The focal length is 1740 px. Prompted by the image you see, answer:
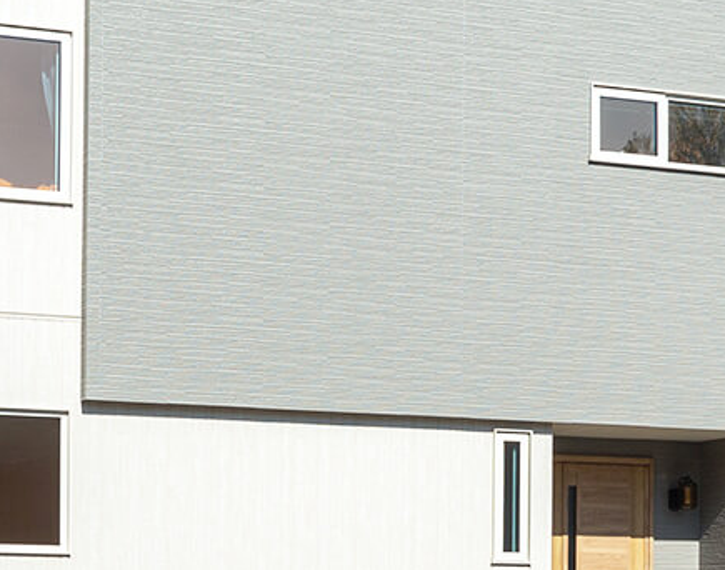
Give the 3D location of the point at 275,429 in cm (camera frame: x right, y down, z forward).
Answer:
(-58, 97, 1171)

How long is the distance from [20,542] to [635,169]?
5200 mm

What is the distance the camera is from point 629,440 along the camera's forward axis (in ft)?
45.5

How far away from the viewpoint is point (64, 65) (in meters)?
11.3

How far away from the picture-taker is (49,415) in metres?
11.1

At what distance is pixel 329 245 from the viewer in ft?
39.1

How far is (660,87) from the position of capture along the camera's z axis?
13.0m

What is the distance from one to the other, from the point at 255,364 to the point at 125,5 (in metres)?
2.53

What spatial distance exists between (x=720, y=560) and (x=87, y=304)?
556 cm

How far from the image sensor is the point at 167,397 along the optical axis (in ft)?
37.2

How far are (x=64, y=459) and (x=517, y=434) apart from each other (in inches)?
129

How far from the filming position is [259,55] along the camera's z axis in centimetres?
1184

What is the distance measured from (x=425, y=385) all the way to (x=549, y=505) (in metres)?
1.28

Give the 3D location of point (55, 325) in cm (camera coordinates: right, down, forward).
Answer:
(-198, 26, 1118)

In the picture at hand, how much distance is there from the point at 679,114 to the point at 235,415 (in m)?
4.11

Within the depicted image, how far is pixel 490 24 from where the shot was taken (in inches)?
492

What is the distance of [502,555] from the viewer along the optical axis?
1217 cm

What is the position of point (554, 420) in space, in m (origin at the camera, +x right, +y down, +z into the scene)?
(1.36, 0.96, 12.47)
